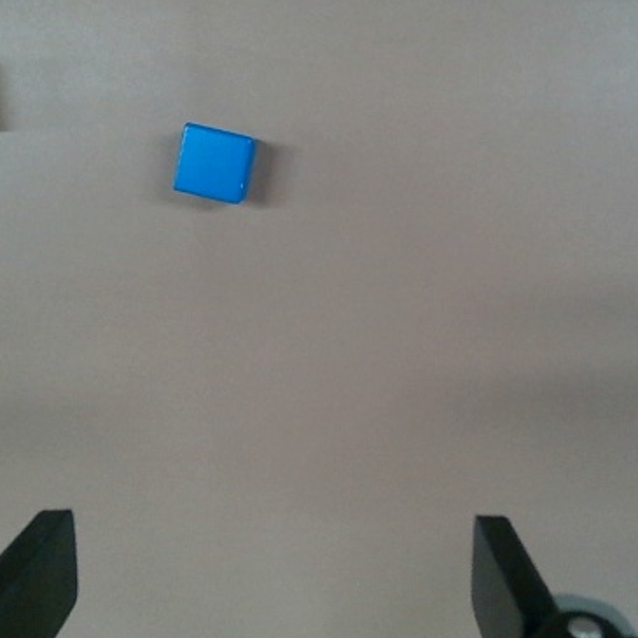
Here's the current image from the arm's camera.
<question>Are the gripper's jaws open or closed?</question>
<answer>Open</answer>
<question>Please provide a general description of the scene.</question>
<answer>A single blue cube rests on a plain, greyish-beige surface and casts soft shadows around it. Two dark gripper fingers, spread apart, are visible at the lower left and lower right edges. The rest of the surface is largely empty.</answer>
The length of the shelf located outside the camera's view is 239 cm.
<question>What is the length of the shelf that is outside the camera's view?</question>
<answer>The shelf is 239 cm long.</answer>
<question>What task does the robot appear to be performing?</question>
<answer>Approaching an object to grasp it</answer>
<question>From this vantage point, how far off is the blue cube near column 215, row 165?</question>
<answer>49.3 cm</answer>
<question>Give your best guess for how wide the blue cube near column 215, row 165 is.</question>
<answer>5.6 cm</answer>
